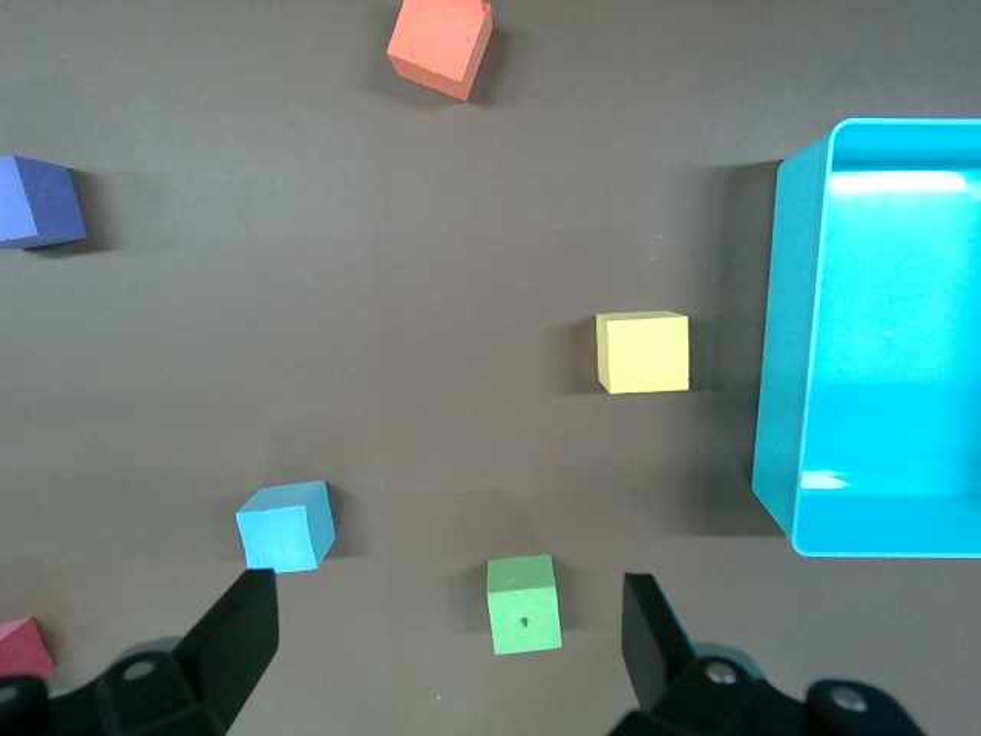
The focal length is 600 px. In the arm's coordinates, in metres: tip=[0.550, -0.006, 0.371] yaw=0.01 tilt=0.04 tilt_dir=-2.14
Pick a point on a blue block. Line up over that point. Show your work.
Blue block: pixel (287, 532)
Going straight down, the gripper lands at: (487, 374)
Error right in the picture ≈ -0.169 m
Error up in the picture ≈ -0.124 m
Picture right, in the arm's axes = (cos(yaw), sin(yaw)) = (cos(0.01), sin(0.01)) = (1.000, 0.010)
Picture up, in the arm's axes = (-sin(yaw), cos(yaw)) = (-0.010, 1.000)
Move = error right · picture right + error up · picture up = -0.169 · (1.000, 0.010) + (-0.124) · (-0.010, 1.000) = (-0.168, -0.126) m
Target = tip + move = (0.550, -0.006) + (-0.168, -0.126) = (0.382, -0.132) m
Length of the move = √((-0.168)² + (-0.126)²) = 0.210 m
Already lined up (within 0.02 m)? 0.210 ≥ 0.02, so no
